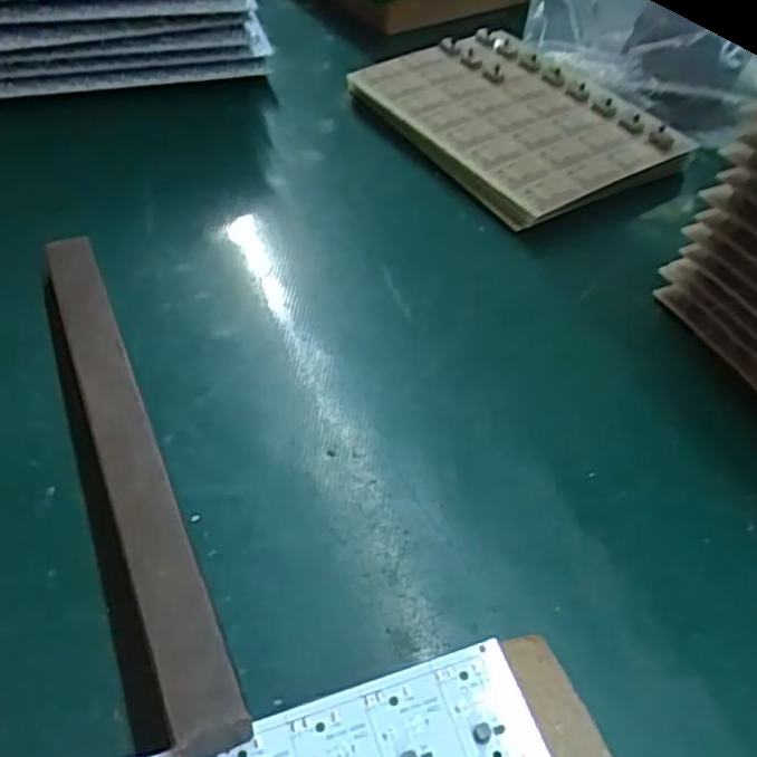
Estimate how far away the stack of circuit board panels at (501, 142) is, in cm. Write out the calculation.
Edges: (348, 75), (697, 147)
Physical span ≈ 20.9 cm
Span in pixels = √((697 - 348)² + (147 - 75)²) = 356 px
Focal length ≈ 770 px
Depth = focal length · physical span / span in pixels = 770 · 20.9 / 356 = 45.2 cm
